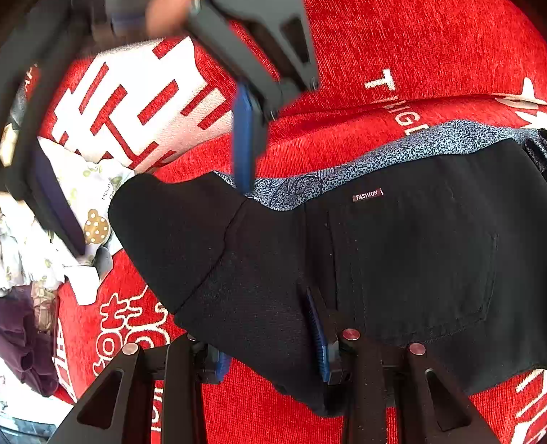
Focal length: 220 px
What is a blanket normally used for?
Keeping warm
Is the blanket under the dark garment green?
No, the blanket is red with white designs.
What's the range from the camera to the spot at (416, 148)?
14.8 cm.
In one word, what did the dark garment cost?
Unknown
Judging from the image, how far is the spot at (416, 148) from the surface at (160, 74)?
28.8 cm.
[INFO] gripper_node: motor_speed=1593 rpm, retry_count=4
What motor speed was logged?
1593 rpm
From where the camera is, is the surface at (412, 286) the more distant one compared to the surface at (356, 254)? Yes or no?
No.
